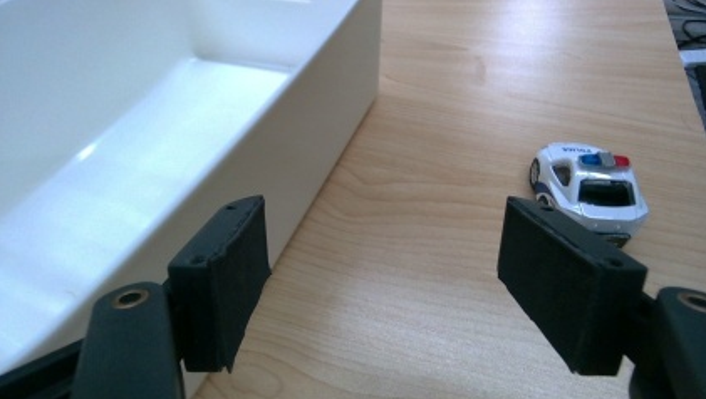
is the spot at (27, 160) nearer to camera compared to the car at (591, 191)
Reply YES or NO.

NO.

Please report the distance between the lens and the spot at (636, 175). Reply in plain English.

Roughly 20.7 centimetres.

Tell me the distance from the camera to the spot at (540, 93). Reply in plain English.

Approximately 25.8 centimetres.

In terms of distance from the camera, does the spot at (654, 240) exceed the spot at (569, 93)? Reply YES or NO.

NO.

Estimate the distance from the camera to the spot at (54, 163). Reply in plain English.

25.3 centimetres.

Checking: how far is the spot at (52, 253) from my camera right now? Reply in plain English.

About 21.0 centimetres from the camera.

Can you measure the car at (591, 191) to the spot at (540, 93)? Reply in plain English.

I get 11.9 centimetres.

